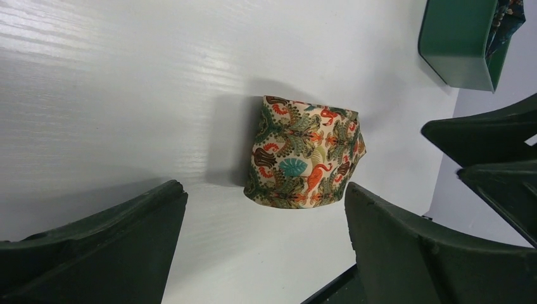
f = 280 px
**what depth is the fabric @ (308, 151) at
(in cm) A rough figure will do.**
17

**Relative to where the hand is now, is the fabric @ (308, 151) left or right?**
right

